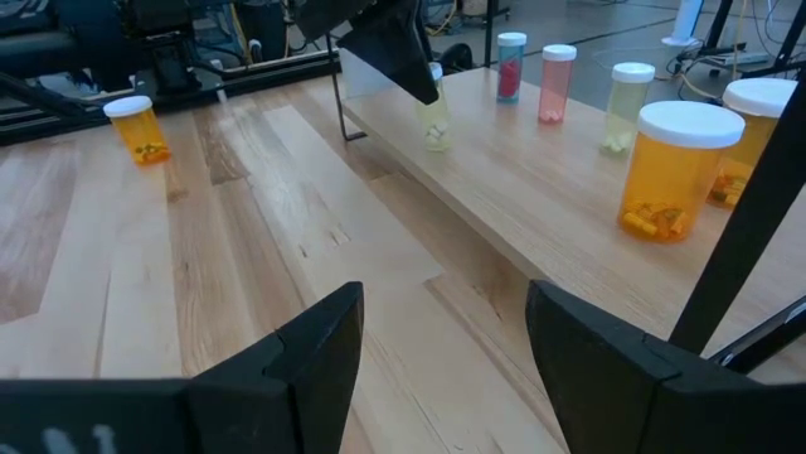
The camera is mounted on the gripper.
Measured against the claw, the small bottle seen at x=634, y=75 lies right.
The gripper, to aim squarely at the small bottle seen at x=634, y=75, must move in the image up.
Measured from the camera, the small bottle seen at x=634, y=75 is 278mm away.
